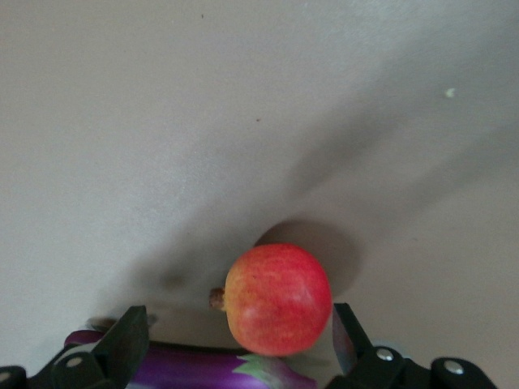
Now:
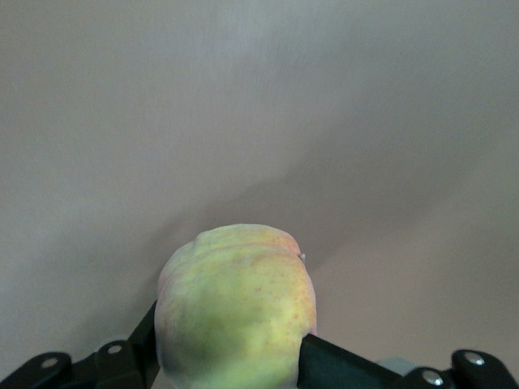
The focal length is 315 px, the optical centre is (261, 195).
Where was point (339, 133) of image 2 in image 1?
[420, 359]
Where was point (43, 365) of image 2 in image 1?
on the gripper
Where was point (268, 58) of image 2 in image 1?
[362, 306]
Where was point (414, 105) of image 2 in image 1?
[504, 351]
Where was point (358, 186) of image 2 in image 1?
out of view
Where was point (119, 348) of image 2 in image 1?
on the gripper
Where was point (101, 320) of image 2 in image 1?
out of view
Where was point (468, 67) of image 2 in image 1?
out of view
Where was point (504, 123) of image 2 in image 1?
out of view
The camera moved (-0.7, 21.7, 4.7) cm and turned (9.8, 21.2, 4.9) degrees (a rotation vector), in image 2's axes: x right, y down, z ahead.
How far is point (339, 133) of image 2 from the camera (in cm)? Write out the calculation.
Match in image 1: (420, 359)
Lens distortion: small
Corrected for the turn = (420, 359) rotated by (-9.8, -21.2, -4.9) degrees = (315, 400)
Disparity in y = 400 - 133 = 267 px
Pixels from centre = 400 - 195 = 205 px
Depth = (focal length * move down - pixels from centre * move ahead) / disparity = (315 * 21.7 - 205 * 4.7) / 267 = (6835.5 - 963.5) / 267 = 5872 / 267 = 22.0 cm
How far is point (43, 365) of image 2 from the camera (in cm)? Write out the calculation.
Match in image 1: it moves with the camera, so can't triangulate
Depth by eye ~ 9.9 cm
